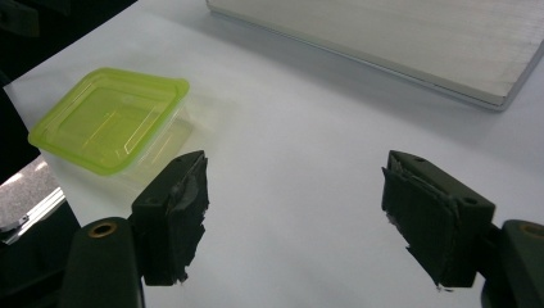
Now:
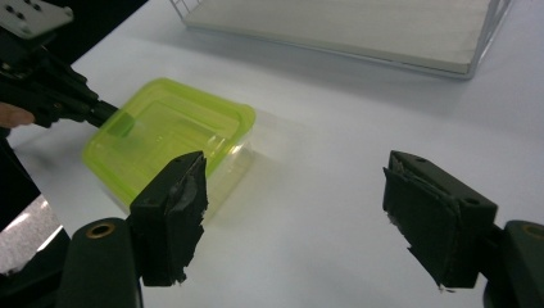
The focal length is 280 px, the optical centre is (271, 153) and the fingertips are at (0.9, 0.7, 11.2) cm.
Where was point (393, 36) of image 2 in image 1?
[427, 55]
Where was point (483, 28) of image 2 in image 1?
[530, 61]
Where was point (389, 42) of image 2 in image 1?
[423, 61]
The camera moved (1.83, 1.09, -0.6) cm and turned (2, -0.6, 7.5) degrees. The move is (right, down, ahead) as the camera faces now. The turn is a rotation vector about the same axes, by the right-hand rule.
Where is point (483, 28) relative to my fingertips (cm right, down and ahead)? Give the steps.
In image 1: (530, 61)
Lens distortion: small
With the camera's turn undone = (530, 61) rotated by (-2, 0.6, -7.5) degrees = (518, 38)
Shift in x = 518 - 483 = 35 px
Pixels from centre = 518 - 271 = 247 px
Depth = (focal length × move right - pixels from centre × move ahead) / shift = (280 × 1.83 - 247 × (-0.6)) / 35 = (512.4 - (-148.2)) / 35 = 660.6 / 35 = 18.9 cm
Right of the camera = (x - centre x) × depth / focal length = (483 - 271) × 18.9 / 280 = 14.3 cm
Down from the camera = (y - centre y) × depth / focal length = (28 - 153) × 18.9 / 280 = -8.4 cm
Offset = (right, down, depth) - fingertips = (14.3, -8.4, 18.9) - (0.9, 0.7, 11.2) = (13.4, -9.1, 7.7) cm
If I closed now, would that point be between the fingertips? no
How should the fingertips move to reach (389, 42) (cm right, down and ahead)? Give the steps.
In image 1: (423, 61)
Lens distortion: small
With the camera's turn undone = (423, 61) rotated by (-2, 0.6, -7.5) degrees = (412, 52)
Shift in x = 412 - 389 = 23 px
Pixels from centre = 412 - 271 = 141 px
Depth = (focal length × move right - pixels from centre × move ahead) / shift = (280 × 1.83 - 141 × (-0.6)) / 23 = (512.4 - (-84.6)) / 23 = 597 / 23 = 26.0 cm
Right of the camera = (x - centre x) × depth / focal length = (389 - 271) × 26.0 / 280 = 11.0 cm
Down from the camera = (y - centre y) × depth / focal length = (42 - 153) × 26.0 / 280 = -10.3 cm
Offset = (right, down, depth) - fingertips = (11.0, -10.3, 26.0) - (0.9, 0.7, 11.2) = (10.1, -11.0, 14.8) cm
If I closed now, would that point be between the fingertips? no
